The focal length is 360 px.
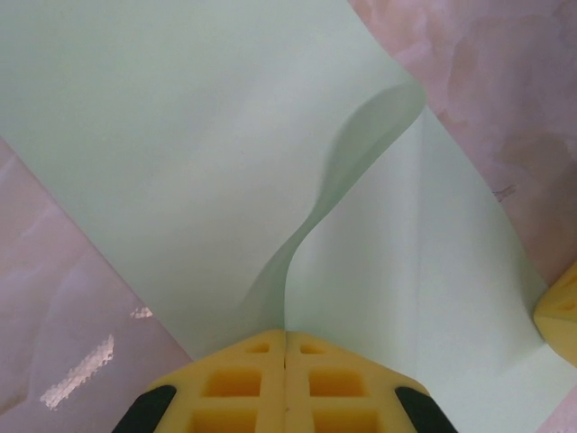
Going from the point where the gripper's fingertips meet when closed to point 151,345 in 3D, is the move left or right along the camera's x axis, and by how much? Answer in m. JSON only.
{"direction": "left", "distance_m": 0.034}

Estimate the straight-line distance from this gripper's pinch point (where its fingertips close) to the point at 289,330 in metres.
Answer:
0.005

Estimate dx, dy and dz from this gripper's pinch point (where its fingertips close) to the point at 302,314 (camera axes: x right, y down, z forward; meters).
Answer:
(0.005, -0.008, 0.005)

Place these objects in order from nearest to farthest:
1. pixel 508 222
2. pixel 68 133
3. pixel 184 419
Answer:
pixel 184 419 → pixel 68 133 → pixel 508 222

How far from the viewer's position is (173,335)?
0.090 metres

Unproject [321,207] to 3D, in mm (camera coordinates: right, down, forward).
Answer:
(11, -3, 99)

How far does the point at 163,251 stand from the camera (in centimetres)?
9.0

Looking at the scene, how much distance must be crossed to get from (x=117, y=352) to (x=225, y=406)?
0.143ft

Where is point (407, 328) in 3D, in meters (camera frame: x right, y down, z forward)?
(0.037, 0.032, 0.104)

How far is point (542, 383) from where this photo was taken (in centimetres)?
11.1

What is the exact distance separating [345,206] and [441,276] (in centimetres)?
3.6

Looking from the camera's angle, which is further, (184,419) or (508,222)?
(508,222)

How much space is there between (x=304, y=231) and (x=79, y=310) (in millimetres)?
60

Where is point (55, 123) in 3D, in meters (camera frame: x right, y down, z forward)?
(-0.056, -0.024, 0.086)

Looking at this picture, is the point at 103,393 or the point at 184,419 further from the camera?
the point at 103,393

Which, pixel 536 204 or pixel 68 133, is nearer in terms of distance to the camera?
pixel 68 133

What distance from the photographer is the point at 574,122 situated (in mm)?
114

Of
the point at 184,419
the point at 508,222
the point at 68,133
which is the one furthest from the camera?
the point at 508,222

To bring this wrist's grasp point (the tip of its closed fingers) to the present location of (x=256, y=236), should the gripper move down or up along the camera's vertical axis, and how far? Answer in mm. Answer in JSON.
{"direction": "up", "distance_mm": 30}

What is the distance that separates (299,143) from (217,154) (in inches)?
0.88

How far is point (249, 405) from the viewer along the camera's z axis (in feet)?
0.190

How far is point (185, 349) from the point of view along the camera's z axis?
9.0cm

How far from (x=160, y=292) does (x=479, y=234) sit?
0.307 ft

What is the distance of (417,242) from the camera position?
0.104 m

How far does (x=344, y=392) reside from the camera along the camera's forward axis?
0.072 meters

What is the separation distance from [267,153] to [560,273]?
100 millimetres

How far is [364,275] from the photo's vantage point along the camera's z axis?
102 mm
